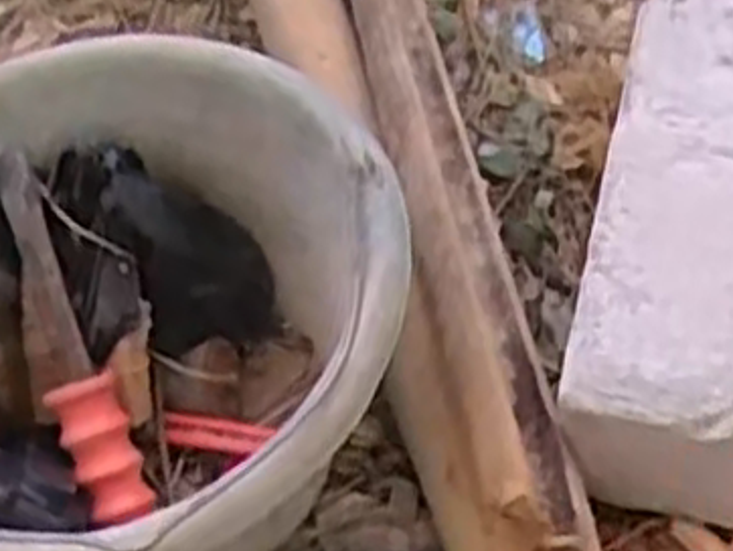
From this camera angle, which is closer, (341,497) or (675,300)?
(675,300)

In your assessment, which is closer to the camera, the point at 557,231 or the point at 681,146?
the point at 681,146

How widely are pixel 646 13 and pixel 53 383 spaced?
0.351 m

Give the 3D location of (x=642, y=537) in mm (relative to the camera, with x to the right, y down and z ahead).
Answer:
(131, 123, 635)

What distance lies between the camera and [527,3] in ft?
2.685

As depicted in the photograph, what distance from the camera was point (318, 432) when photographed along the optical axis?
1.651 feet

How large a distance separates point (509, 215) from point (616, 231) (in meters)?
0.131

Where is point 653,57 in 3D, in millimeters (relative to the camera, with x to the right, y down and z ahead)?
(146, -111, 666)

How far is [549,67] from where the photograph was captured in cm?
78.7

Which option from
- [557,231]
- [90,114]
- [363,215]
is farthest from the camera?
[557,231]

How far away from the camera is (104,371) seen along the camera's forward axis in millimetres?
636

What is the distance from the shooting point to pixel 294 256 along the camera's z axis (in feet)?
2.177

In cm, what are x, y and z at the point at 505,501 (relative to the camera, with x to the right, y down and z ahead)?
(5.5, 8.8, 53.0)

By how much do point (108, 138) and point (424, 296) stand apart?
0.168 metres

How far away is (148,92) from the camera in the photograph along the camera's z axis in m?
0.613

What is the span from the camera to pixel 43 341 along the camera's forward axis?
0.643m

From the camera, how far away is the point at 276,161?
0.629 meters

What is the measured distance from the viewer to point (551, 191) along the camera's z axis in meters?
0.733

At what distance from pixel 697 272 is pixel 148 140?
0.265m

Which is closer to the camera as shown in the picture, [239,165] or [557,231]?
[239,165]

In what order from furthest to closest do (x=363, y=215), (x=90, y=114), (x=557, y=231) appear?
(x=557, y=231) → (x=90, y=114) → (x=363, y=215)

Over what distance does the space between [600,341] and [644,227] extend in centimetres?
6.8
